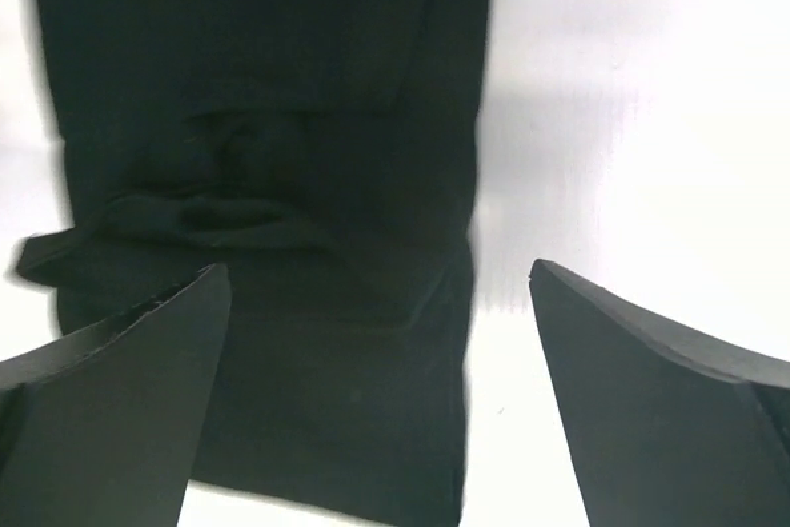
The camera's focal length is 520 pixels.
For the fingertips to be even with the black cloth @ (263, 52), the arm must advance 14.6 centimeters.
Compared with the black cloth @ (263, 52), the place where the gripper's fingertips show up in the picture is lower.
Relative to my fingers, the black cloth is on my left.
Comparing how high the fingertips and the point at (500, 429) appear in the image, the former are higher.
